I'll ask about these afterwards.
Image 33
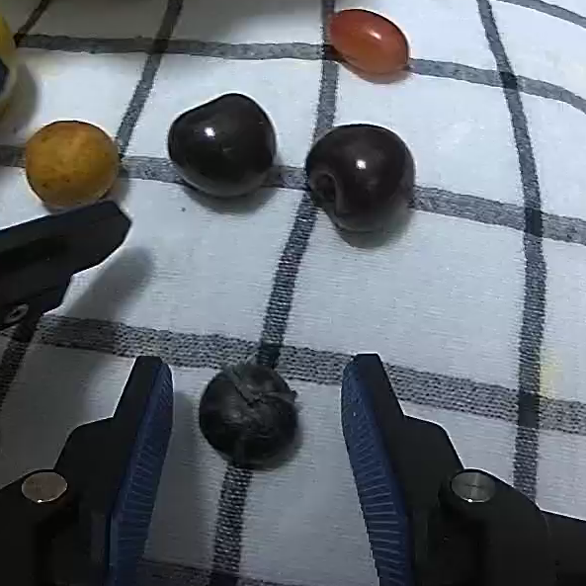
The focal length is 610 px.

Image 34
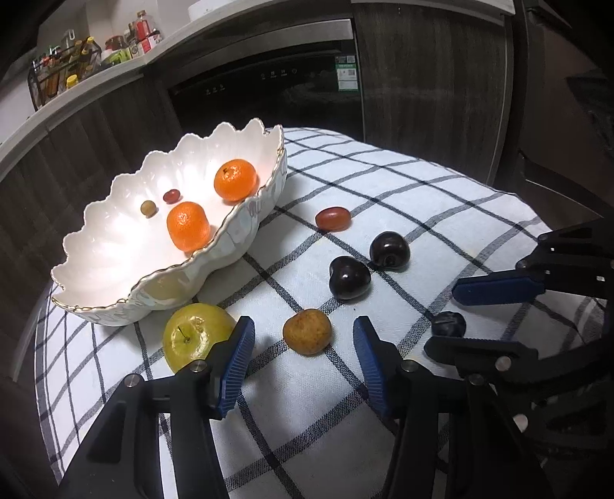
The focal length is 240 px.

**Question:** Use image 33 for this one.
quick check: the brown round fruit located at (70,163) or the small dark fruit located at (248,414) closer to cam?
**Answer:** the small dark fruit

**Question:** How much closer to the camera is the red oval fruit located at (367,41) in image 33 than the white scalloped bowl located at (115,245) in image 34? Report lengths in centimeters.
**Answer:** 4.4 cm

